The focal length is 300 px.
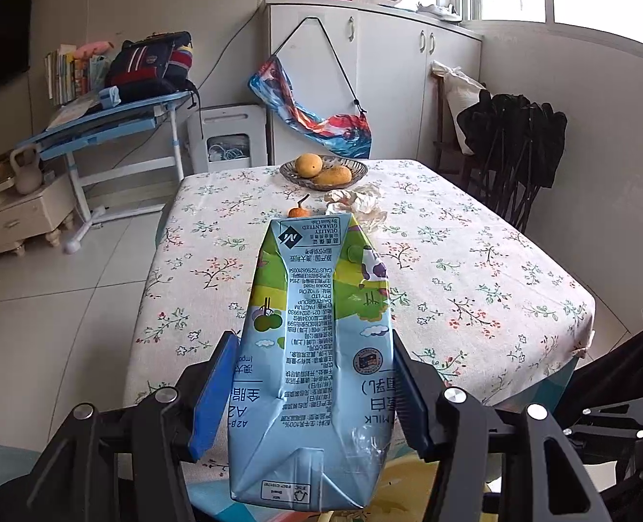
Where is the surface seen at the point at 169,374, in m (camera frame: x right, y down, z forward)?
(-0.110, 0.084, 0.187)

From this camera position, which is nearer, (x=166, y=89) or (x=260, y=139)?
(x=166, y=89)

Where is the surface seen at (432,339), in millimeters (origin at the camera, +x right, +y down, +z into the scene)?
(91, 64, 228)

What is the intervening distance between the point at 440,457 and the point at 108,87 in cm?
130.7

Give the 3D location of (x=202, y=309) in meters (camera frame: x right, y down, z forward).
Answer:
(-0.105, 0.043, 0.249)

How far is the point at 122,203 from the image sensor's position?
1391mm

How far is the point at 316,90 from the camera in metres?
1.204

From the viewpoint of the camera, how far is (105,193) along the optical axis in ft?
4.368

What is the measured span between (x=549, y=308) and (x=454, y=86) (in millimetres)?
1449

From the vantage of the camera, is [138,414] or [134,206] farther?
[134,206]

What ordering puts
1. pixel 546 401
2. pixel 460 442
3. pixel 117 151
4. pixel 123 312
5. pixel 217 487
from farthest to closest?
pixel 117 151 → pixel 123 312 → pixel 546 401 → pixel 217 487 → pixel 460 442

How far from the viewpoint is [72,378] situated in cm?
56.6

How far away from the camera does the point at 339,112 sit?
4.238 feet

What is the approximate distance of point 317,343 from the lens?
0.108 m

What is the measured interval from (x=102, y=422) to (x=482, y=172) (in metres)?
1.487

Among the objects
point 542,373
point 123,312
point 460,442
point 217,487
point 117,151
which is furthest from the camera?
point 117,151

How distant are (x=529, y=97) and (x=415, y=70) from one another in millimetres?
614

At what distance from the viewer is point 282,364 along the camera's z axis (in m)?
0.104

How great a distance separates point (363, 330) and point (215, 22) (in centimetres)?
161.0

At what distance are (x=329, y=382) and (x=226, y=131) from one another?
1.340 m

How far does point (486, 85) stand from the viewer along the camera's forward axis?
1.312 m

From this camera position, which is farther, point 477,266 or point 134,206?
point 134,206

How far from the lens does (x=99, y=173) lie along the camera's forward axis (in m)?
1.168
